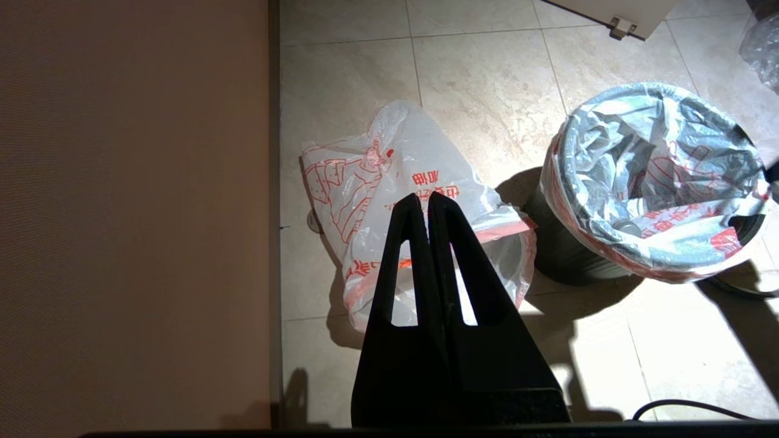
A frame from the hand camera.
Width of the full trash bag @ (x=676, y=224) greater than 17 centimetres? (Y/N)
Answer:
Y
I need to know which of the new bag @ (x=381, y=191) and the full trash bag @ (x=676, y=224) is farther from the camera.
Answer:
new bag
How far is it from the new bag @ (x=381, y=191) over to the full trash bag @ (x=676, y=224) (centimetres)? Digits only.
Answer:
36.7
